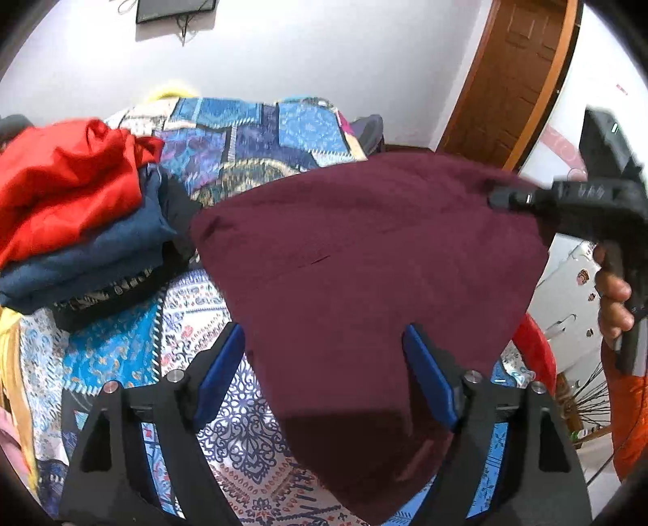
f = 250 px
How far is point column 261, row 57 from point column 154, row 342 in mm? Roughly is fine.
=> Close to 1374 mm.
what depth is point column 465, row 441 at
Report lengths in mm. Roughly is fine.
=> 44 mm from the camera.
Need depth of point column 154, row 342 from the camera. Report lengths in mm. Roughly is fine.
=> Roughly 213 mm.
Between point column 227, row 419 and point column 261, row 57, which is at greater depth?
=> Point column 261, row 57, I'd say.
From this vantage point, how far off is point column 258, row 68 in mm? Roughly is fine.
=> 990 mm from the camera.
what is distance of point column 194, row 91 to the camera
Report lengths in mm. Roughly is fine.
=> I'd estimate 934 mm.
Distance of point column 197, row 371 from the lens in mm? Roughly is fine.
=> That's 71 mm.
